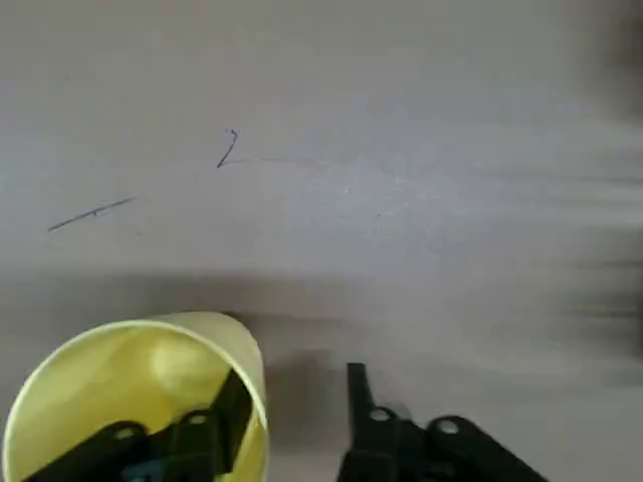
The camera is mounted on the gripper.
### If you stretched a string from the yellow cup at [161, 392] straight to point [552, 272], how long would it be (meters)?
0.207 meters.

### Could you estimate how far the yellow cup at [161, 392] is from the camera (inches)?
7.3 inches.

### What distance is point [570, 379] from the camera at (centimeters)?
20.4 centimeters.

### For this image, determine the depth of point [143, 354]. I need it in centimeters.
17.8 centimeters.

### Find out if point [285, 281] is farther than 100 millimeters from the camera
Yes.

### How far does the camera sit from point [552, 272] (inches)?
8.0 inches.

